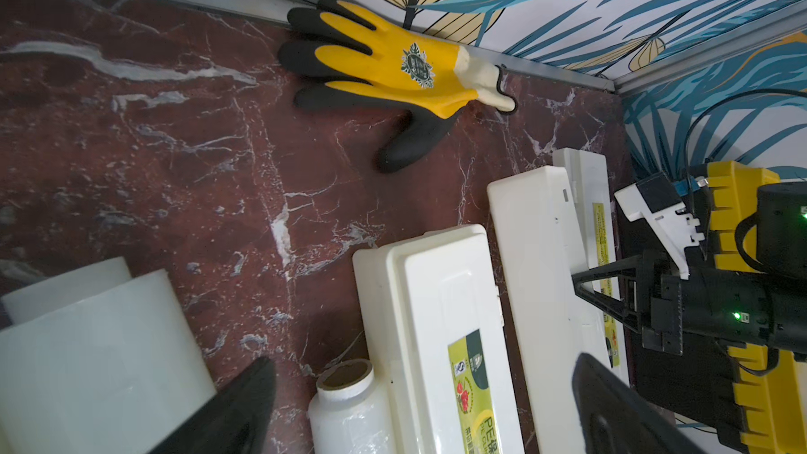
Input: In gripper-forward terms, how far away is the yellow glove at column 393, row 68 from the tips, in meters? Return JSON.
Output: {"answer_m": 0.238}
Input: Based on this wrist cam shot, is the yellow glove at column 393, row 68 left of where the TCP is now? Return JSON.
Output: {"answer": true}
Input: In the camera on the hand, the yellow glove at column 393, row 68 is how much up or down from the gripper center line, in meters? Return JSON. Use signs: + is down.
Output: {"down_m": -0.061}
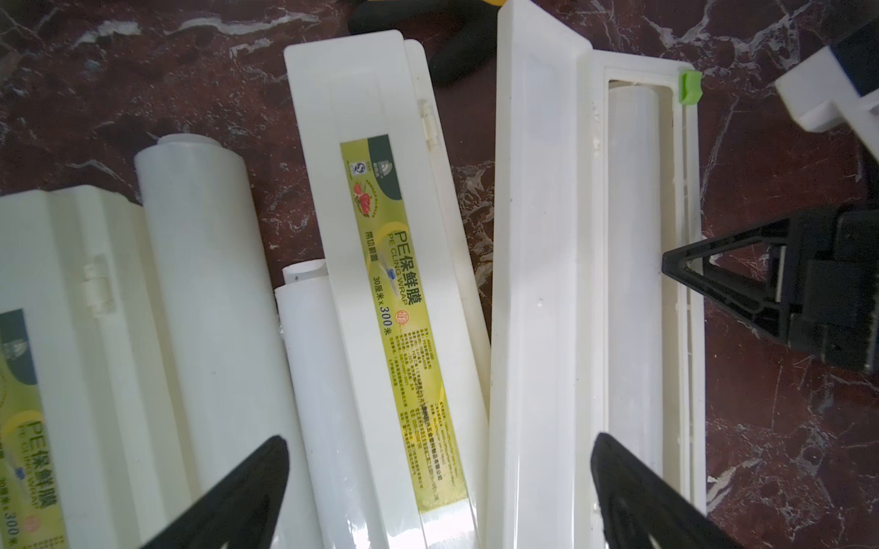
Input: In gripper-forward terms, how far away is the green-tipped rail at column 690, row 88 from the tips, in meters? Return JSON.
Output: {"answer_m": 0.196}
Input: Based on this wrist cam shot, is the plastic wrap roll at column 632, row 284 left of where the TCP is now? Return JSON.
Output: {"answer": false}
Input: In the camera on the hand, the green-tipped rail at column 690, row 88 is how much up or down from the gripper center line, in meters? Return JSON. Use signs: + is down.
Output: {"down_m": -0.100}
